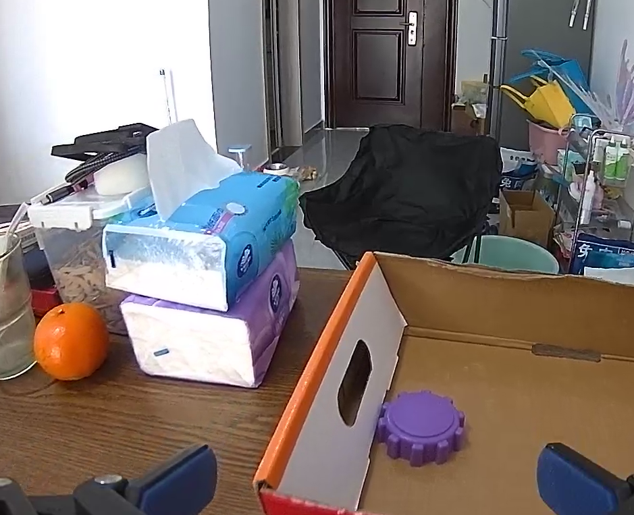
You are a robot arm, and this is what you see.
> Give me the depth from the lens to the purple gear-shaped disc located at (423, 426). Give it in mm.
275
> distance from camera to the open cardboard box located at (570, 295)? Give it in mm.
333
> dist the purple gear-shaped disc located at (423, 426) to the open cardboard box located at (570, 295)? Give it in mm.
154
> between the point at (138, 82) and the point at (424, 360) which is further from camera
point at (138, 82)
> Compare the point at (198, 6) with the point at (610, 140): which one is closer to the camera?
point at (610, 140)
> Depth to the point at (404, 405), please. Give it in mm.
293
